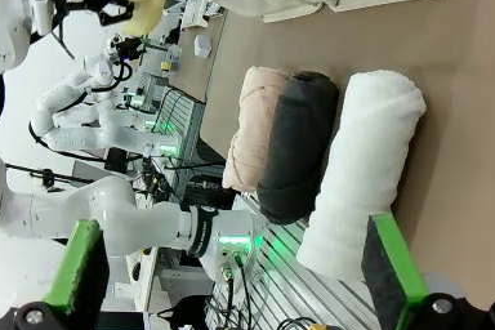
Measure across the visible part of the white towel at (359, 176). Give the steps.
True span ~ 20.9 cm
Opposite edges: (327, 275), (394, 73)
Span in the image = sqrt((394 - 327)**2 + (275 - 73)**2) = 213 px
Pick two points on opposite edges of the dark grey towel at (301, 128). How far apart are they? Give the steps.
True span ~ 20.8 cm
Opposite edges: (280, 223), (315, 72)
Span in the image = sqrt((315 - 280)**2 + (223 - 72)**2) = 155 px
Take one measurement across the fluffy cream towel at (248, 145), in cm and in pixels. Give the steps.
True span ~ 20.5 cm
Opposite edges: (237, 188), (268, 69)
Span in the image = sqrt((268 - 237)**2 + (188 - 69)**2) = 123 px
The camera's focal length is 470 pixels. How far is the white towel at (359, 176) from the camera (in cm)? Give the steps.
Depth = focal length * true span / span in the image = 470 * 20.9 / 213 = 46.1 cm
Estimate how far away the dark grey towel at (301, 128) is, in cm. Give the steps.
Depth = focal length * true span / span in the image = 470 * 20.8 / 155 = 63.1 cm
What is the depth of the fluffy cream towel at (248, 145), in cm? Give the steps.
Depth = focal length * true span / span in the image = 470 * 20.5 / 123 = 78.3 cm
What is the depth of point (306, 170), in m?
0.611
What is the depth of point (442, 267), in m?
0.385
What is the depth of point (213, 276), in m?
1.120
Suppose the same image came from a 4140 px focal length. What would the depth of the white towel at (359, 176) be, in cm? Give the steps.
Depth = focal length * true span / span in the image = 4140 * 20.9 / 213 = 406.2 cm
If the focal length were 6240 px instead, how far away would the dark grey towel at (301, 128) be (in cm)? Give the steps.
Depth = focal length * true span / span in the image = 6240 * 20.8 / 155 = 837.4 cm
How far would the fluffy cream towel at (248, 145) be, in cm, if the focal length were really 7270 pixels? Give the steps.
Depth = focal length * true span / span in the image = 7270 * 20.5 / 123 = 1211.7 cm
